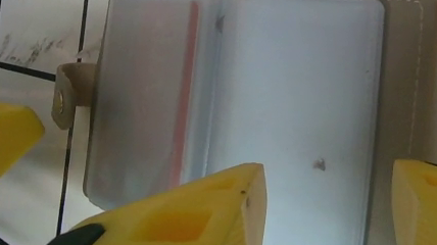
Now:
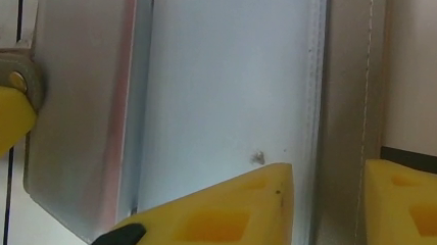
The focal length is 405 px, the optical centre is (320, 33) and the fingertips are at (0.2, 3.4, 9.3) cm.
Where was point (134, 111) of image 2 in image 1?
[197, 122]
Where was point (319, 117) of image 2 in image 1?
[374, 129]
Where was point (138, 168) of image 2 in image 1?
[201, 172]
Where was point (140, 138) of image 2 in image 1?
[203, 146]
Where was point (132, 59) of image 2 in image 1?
[195, 76]
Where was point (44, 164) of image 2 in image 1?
[105, 168]
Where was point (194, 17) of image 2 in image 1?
[259, 42]
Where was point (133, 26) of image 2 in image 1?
[195, 46]
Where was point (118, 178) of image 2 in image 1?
[181, 180]
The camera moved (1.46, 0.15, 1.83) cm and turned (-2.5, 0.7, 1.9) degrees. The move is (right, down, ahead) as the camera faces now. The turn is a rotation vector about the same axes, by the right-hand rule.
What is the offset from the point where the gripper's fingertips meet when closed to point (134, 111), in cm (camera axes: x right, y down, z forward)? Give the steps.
Match in image 1: (197, 122)
Lens distortion: small
Corrected for the turn = (197, 122) rotated by (2.5, -0.7, -1.9) degrees = (195, 108)
Shift in x = 195 - 134 = 61 px
Pixels from centre = 195 - 320 = -125 px
Depth = (focal length * move right - pixels from centre * move ahead) / shift = (405 * 1.46 - (-125) * 1.83) / 61 = (591.3 - (-228.75)) / 61 = 820.05 / 61 = 13.4 cm
Right of the camera = (x - centre x) * depth / focal length = (134 - 320) * 13.4 / 405 = -6.2 cm
Down from the camera = (y - centre y) * depth / focal length = (111 - 33) * 13.4 / 405 = 2.6 cm
Offset = (right, down, depth) - fingertips = (-6.2, 2.6, 13.4) - (0.2, 3.4, 9.3) = (-6.4, -0.8, 4.1) cm
Between the fingers? no
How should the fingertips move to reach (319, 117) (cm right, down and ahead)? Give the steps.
Match in image 1: (374, 129)
Lens distortion: small
Corrected for the turn = (374, 129) rotated by (2.5, -0.7, -1.9) degrees = (371, 109)
Shift in x = 371 - 319 = 52 px
Pixels from centre = 371 - 320 = 51 px
Depth = (focal length * move right - pixels from centre * move ahead) / shift = (405 * 1.46 - 51 * 1.83) / 52 = (591.3 - 93.33) / 52 = 497.97 / 52 = 9.6 cm
Right of the camera = (x - centre x) * depth / focal length = (319 - 320) * 9.6 / 405 = 0.0 cm
Down from the camera = (y - centre y) * depth / focal length = (117 - 33) * 9.6 / 405 = 2.0 cm
Offset = (right, down, depth) - fingertips = (0.0, 2.0, 9.6) - (0.2, 3.4, 9.3) = (-0.2, -1.4, 0.3) cm
Between the fingers? maybe
